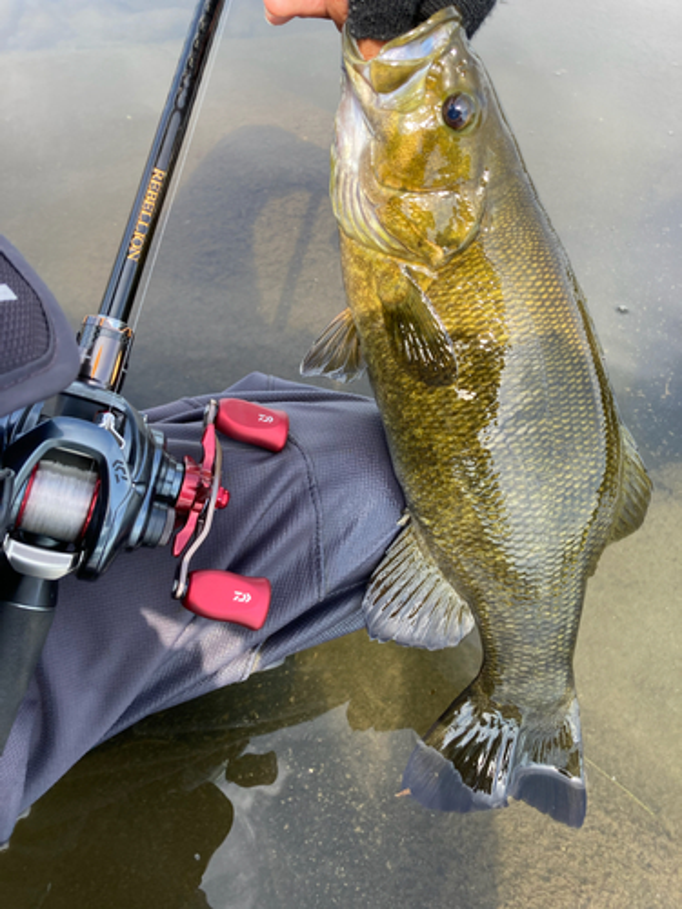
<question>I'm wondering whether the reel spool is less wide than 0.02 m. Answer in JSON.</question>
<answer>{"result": false}</answer>
